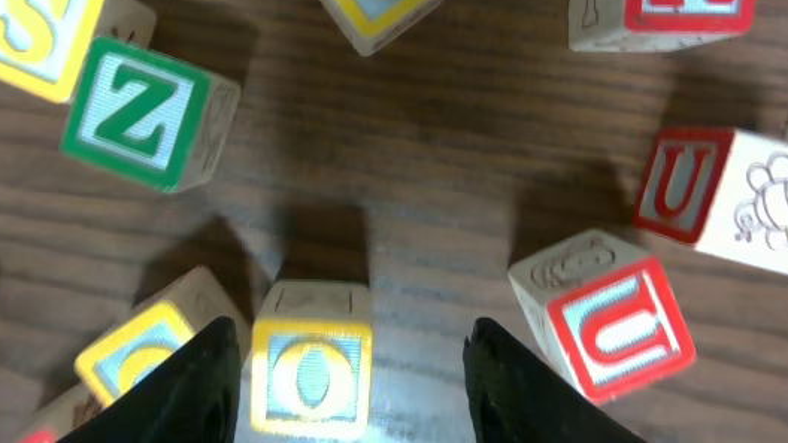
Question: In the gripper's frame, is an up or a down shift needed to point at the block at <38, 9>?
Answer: In the end effector's frame, pointing straight at the block at <38, 9> requires the gripper to move up.

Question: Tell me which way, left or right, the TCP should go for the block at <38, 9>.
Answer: Measured against the claw, the block at <38, 9> lies left.

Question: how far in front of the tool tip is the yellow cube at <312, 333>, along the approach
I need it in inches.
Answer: Measured along the approach axis, the fingertips are short of the yellow cube at <312, 333> by 0.7 inches.

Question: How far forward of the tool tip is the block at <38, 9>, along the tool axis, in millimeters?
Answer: The approach depth from the fingertips to the block at <38, 9> is about 45 millimeters.

